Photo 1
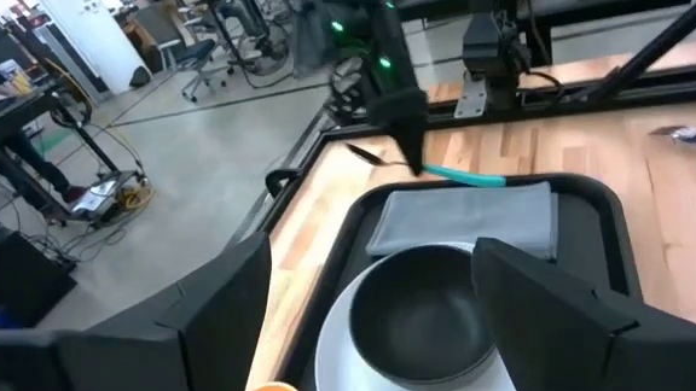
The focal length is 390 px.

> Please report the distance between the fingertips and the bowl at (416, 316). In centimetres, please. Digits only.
35.5
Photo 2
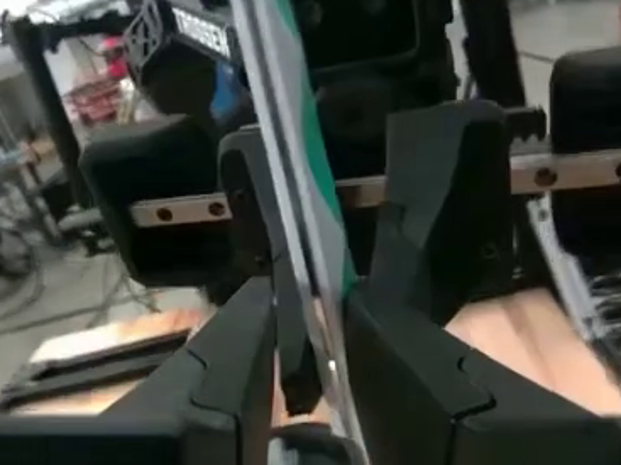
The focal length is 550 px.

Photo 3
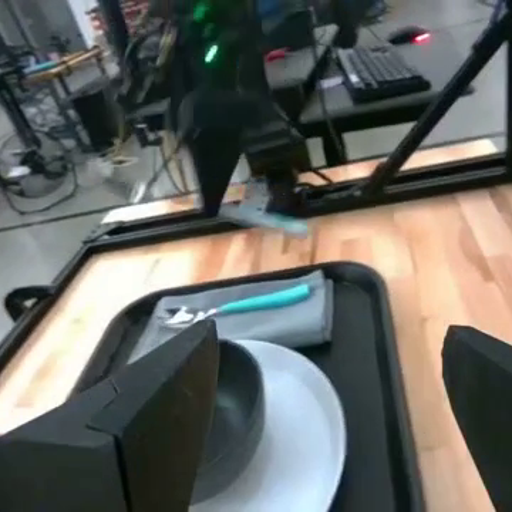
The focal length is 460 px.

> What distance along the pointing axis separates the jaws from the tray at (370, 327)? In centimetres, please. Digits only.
34.5
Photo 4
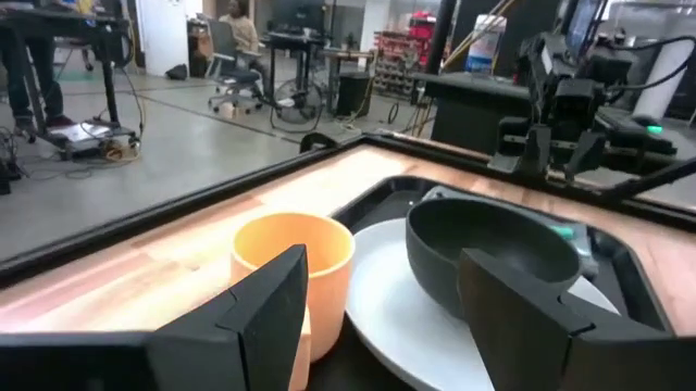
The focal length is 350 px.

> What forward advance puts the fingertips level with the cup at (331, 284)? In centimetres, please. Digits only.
9.5
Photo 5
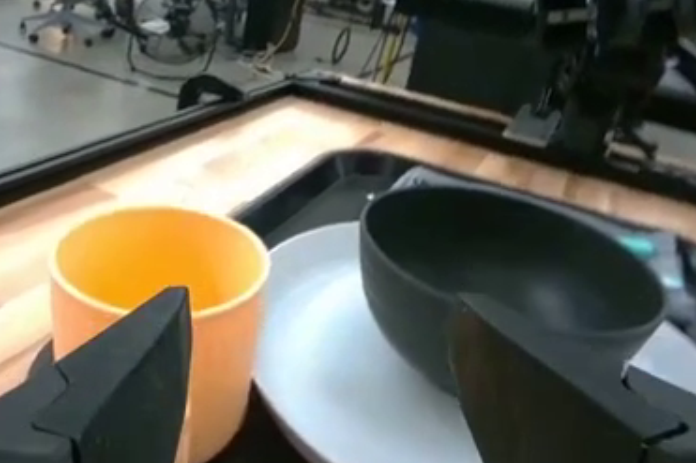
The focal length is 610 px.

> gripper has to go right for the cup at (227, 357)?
No
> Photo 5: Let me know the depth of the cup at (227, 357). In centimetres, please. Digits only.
22.6
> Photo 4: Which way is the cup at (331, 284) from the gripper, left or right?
left
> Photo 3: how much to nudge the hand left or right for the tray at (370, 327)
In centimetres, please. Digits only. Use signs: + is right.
7.6
